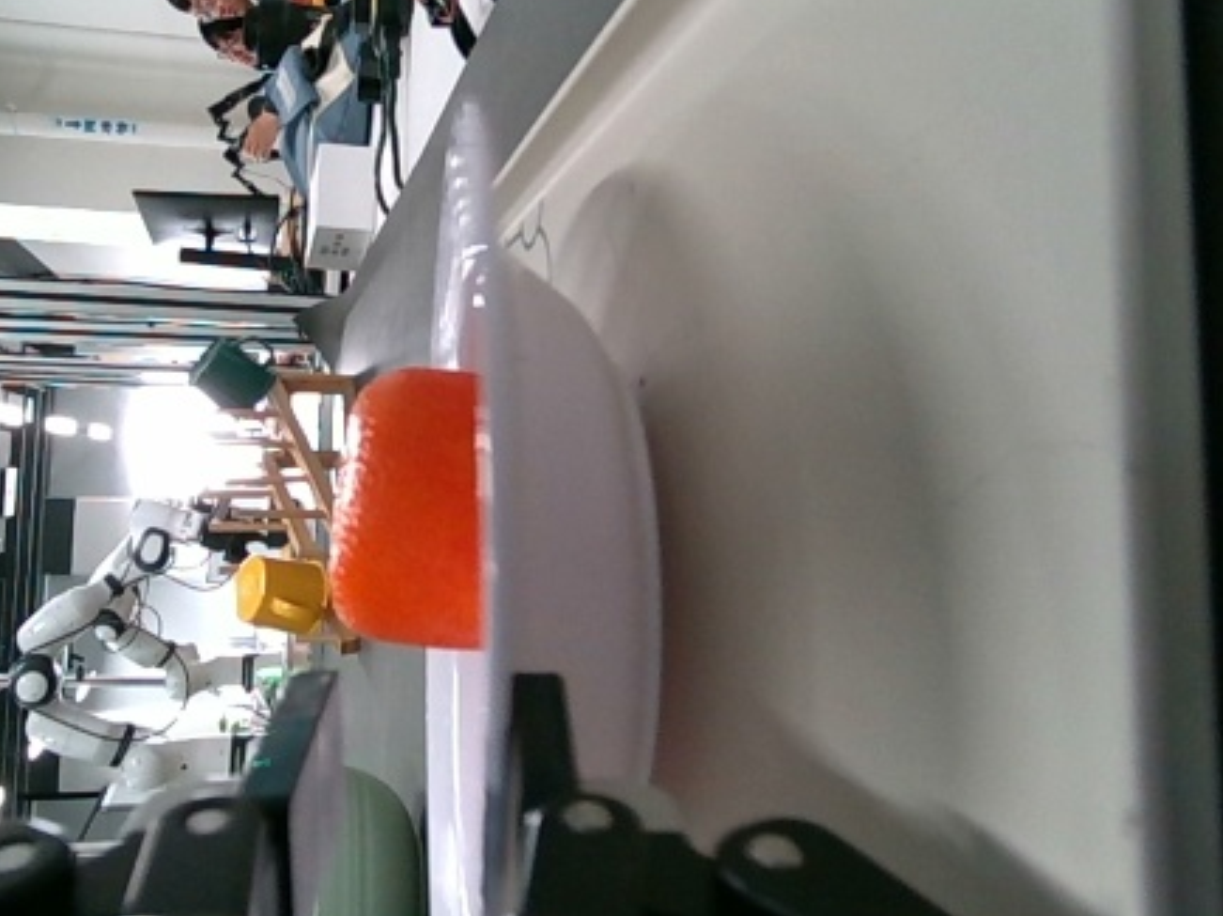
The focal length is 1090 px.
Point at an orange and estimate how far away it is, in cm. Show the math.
Position in the image: (407, 494)
Edges: (405, 367), (405, 641)
Span in pixels = 641 - 367 = 274 px
True span ~ 6.2 cm
Distance from the camera = focal length * true span / span in pixels = 1090 * 6.2 / 274 = 24.7 cm
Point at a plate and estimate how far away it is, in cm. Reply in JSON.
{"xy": [570, 559], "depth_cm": 18.4}
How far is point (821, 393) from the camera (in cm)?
16.2
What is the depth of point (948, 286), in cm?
13.2
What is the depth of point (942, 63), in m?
0.136
